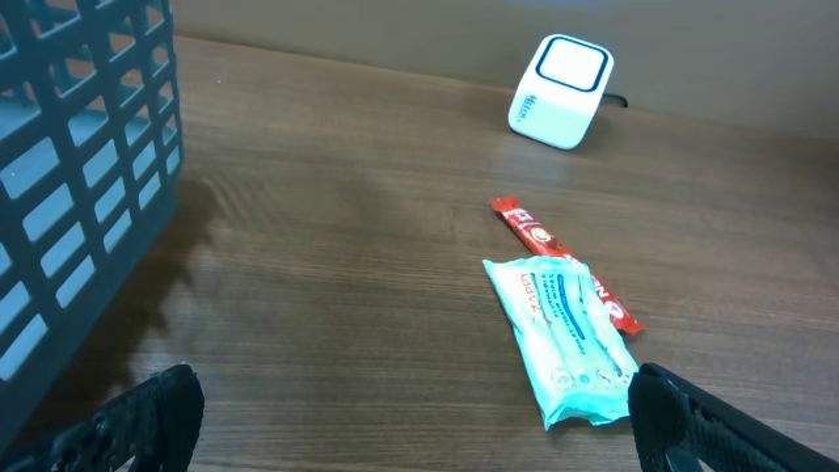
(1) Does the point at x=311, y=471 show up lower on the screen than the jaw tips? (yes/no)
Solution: yes
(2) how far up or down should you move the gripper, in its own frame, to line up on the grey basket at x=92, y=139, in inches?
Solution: up: 1.1 in
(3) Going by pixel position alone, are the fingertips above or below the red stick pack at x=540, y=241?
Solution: below
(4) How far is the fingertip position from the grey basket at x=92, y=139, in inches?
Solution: 7.6 in
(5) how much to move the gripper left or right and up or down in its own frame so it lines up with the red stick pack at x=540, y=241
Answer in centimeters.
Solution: right: 9.8 cm, down: 8.5 cm
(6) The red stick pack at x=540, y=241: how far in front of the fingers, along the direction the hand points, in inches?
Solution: 9.6 in
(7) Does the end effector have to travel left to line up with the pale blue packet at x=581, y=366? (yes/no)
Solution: no
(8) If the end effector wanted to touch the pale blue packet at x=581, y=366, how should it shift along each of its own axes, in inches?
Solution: right: 3.8 in, down: 4.2 in, forward: 4.8 in
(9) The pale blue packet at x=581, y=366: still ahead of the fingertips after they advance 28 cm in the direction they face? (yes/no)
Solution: no
